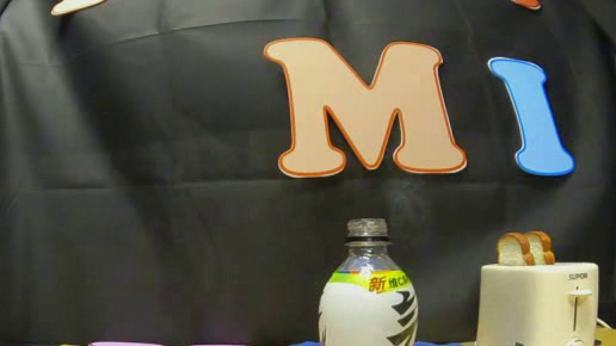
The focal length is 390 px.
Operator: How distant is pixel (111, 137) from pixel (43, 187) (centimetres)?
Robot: 20.9 cm
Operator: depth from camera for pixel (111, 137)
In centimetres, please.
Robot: 78.0 cm
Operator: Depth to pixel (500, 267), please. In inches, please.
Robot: 23.3 in
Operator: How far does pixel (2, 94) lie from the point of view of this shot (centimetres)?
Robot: 76.1 cm
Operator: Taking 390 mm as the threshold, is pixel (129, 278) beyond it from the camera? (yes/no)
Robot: yes
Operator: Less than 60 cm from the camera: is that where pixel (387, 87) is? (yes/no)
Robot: no
